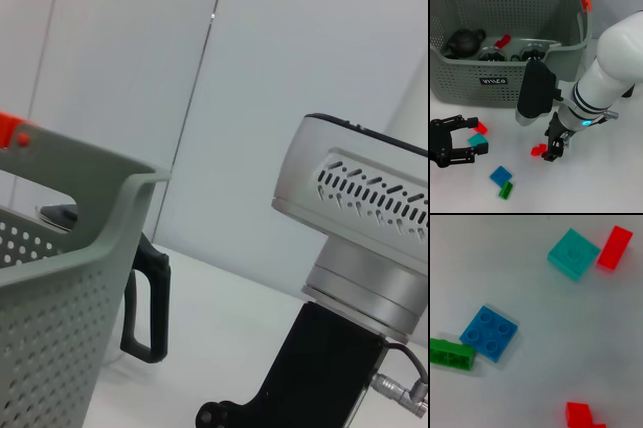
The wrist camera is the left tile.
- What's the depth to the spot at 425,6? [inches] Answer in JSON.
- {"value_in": 32.8}
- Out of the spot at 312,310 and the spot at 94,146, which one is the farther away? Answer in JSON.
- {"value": "spot at 94,146"}
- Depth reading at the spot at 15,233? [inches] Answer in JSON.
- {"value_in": 16.9}
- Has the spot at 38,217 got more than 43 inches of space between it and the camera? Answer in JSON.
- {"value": false}
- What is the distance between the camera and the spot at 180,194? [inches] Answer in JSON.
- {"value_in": 38.1}
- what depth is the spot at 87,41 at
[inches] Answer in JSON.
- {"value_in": 26.9}
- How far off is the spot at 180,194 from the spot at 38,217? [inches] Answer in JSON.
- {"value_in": 18.6}
